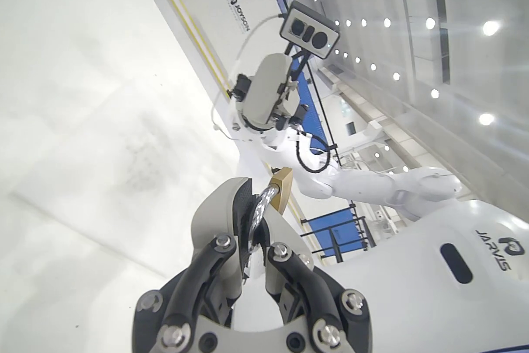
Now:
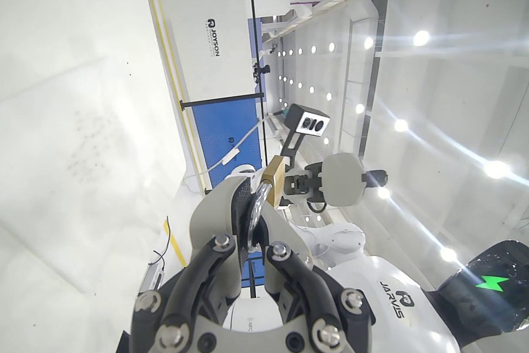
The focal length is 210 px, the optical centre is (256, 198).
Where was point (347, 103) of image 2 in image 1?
[412, 22]
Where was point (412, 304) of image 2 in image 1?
[521, 251]
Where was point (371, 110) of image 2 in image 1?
[446, 20]
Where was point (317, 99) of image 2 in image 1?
[373, 30]
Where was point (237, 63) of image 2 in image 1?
[270, 29]
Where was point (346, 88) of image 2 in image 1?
[406, 5]
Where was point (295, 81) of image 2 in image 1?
[341, 21]
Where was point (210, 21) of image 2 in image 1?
out of view
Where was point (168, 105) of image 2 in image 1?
[206, 99]
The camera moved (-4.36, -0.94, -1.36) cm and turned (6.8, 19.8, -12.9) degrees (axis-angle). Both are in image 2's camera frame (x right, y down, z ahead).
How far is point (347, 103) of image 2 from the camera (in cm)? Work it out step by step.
In image 1: (412, 22)
Lens distortion: too large to triangulate
Depth by eye ≈ 667.5 cm
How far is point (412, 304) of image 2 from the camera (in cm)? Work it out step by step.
In image 1: (521, 251)
Lens distortion: too large to triangulate
Depth by eye ≈ 37.6 cm
